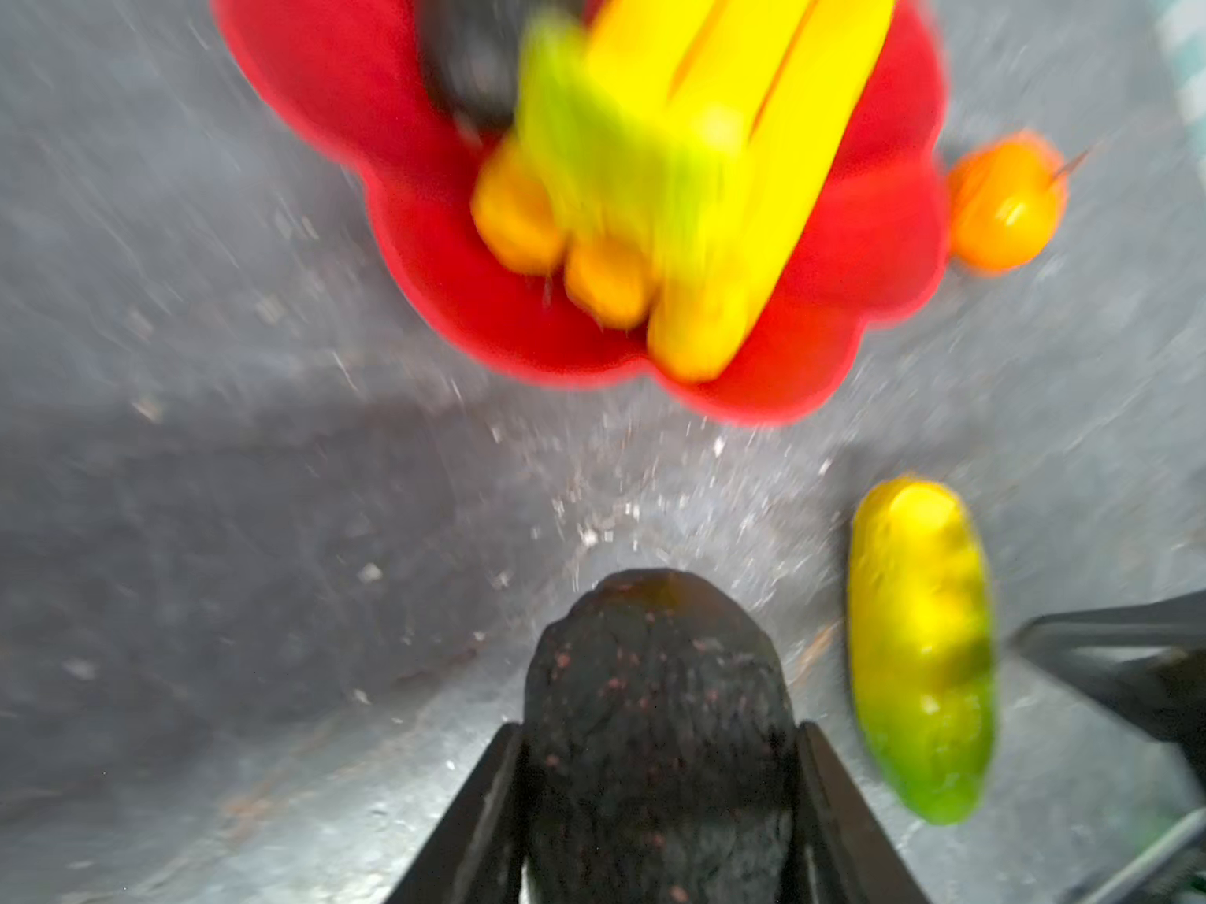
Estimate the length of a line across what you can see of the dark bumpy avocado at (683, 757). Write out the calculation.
Physical span ≈ 3.9 cm
Endpoints: (528, 757), (791, 757)
Span in the image = 791 - 528 = 263 px
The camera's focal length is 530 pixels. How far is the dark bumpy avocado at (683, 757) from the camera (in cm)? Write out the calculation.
Depth = focal length · physical span / span in the image = 530 · 3.9 / 263 = 7.9 cm
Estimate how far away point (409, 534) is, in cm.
17.4
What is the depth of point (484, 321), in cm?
14.8
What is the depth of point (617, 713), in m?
0.08
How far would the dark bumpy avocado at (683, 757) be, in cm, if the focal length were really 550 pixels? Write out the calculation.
Depth = focal length · physical span / span in the image = 550 · 3.9 / 263 = 8.2 cm
